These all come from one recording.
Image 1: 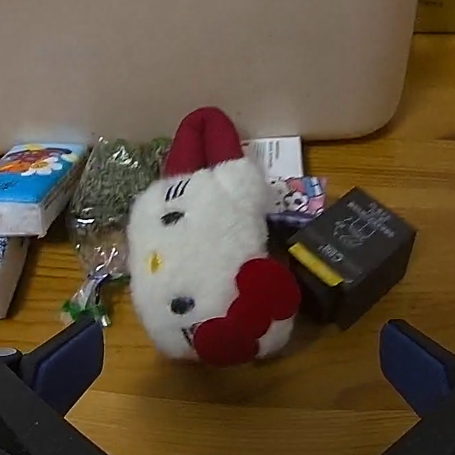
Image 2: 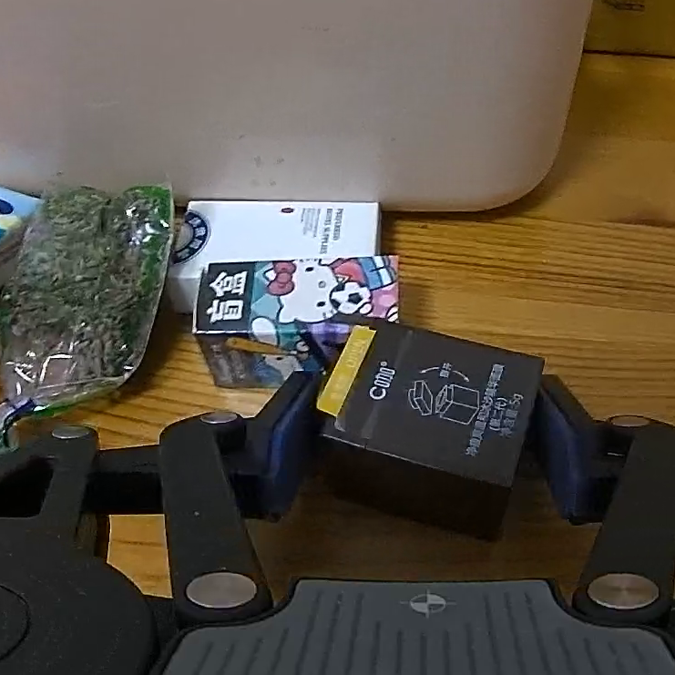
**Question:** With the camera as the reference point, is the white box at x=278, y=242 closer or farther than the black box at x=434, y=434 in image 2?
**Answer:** farther

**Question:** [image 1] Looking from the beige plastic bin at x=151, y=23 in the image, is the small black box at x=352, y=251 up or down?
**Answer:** down

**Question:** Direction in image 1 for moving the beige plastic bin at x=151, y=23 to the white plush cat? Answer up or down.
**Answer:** down

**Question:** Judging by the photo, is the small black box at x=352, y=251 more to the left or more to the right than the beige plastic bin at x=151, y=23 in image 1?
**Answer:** right

